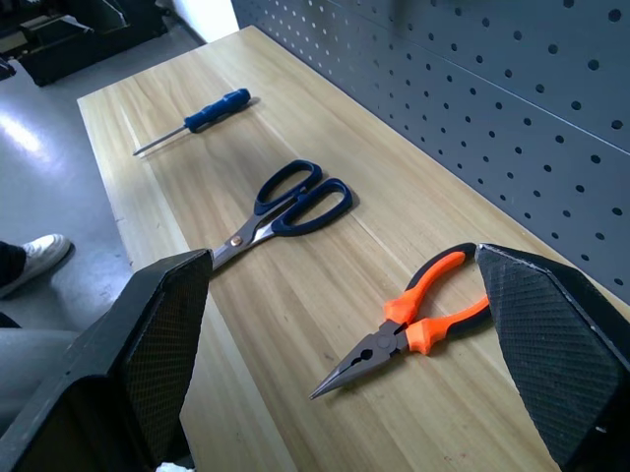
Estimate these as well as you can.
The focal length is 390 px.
**Question:** Please identify which of the small blue screwdriver at column 202, row 114 and the point at column 446, row 136 is nearest the camera.
**Answer:** point at column 446, row 136

**Question:** What is the true 3D distance from the small blue screwdriver at column 202, row 114 to the point at column 446, row 136? (in m) Number only.
**Answer:** 0.280

**Question:** closer to camera: the point at column 334, row 234 or the point at column 604, row 24?
**Answer:** point at column 604, row 24

**Question:** What is the depth value of the point at column 471, row 294? (in m) Number only.
**Answer:** 0.272

**Question:** Is it the point at column 394, row 92 or the point at column 335, row 382 that's closer to the camera?
**Answer:** point at column 335, row 382

**Question:** What's the range from the camera to the point at column 568, row 185? (in m) Number only.
**Answer:** 0.249

